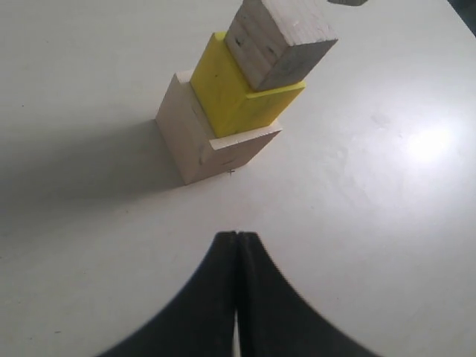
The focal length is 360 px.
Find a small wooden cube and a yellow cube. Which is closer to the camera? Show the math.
Small wooden cube: at (202, 156), depth ≈ 32.1 cm
Yellow cube: at (236, 109), depth ≈ 27.7 cm
Depths: 27.7 < 32.1
Closer to the camera: yellow cube
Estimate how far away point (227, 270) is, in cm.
9.1
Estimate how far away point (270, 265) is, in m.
0.094
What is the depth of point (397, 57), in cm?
63.1
